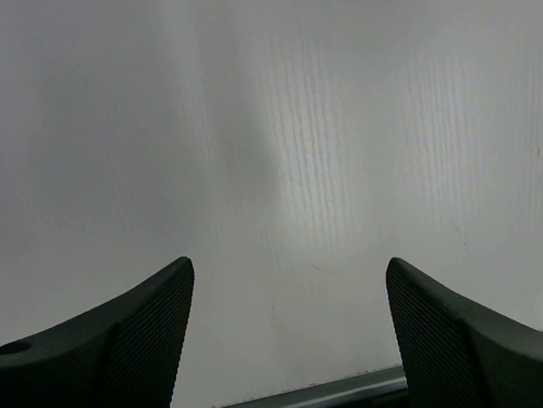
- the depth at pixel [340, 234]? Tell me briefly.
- 27.1 cm from the camera.
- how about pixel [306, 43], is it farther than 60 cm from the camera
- No.
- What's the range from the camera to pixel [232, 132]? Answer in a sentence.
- I'd say 24.9 cm.
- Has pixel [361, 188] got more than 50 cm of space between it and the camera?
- No.
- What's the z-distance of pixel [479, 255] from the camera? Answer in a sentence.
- It's roughly 28.7 cm from the lens.
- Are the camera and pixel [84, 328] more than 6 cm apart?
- Yes.
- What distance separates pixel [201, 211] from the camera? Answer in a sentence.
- I'd estimate 25.8 cm.
